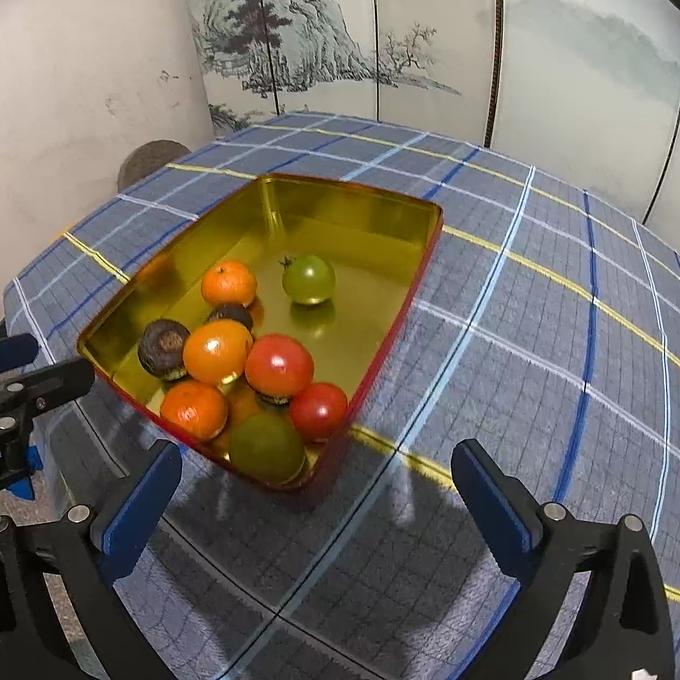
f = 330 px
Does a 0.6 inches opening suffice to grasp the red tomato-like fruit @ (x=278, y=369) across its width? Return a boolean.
false
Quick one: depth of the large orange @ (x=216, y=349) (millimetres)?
It's about 166 millimetres away.
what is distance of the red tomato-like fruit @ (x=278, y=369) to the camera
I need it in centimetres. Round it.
Approximately 16 centimetres.
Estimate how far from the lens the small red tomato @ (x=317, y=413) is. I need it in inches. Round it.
Around 6 inches.
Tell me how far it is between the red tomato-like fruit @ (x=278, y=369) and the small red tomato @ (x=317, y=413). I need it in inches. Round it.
It's about 1 inch.
